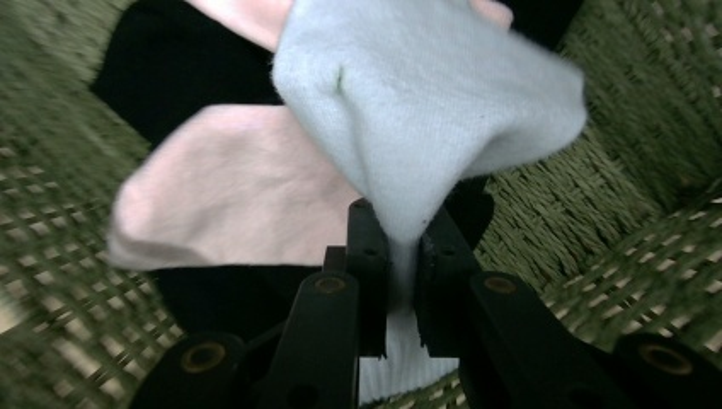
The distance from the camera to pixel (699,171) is 0.164m.
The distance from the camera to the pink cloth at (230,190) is 0.159m.
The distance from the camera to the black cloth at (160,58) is 0.166m.
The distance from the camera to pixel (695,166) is 0.164m.
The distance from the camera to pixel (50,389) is 0.125m.
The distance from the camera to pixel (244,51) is 0.160m.
